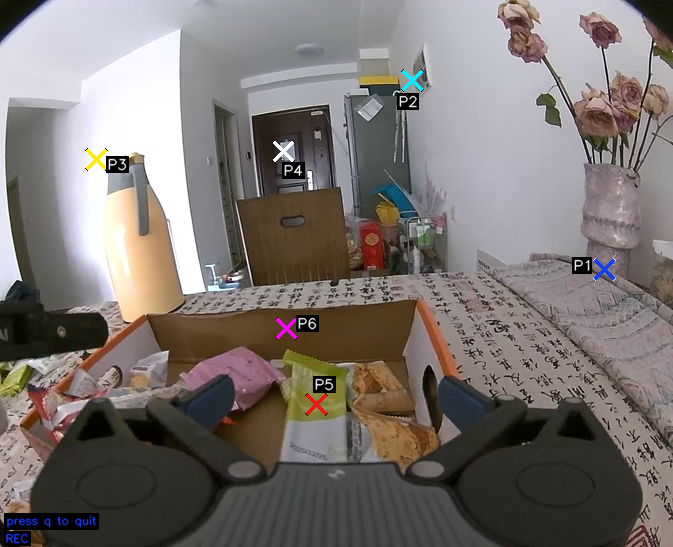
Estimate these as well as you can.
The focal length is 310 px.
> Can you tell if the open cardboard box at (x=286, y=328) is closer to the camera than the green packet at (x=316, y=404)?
No.
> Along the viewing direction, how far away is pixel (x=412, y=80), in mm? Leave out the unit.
2059
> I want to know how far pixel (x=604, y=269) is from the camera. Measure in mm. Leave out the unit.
415
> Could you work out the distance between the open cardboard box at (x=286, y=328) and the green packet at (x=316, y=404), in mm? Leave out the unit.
135
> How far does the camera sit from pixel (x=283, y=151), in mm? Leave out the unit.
4336
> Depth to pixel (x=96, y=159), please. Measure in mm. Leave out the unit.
2190
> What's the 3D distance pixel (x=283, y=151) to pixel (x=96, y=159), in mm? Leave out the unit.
2813
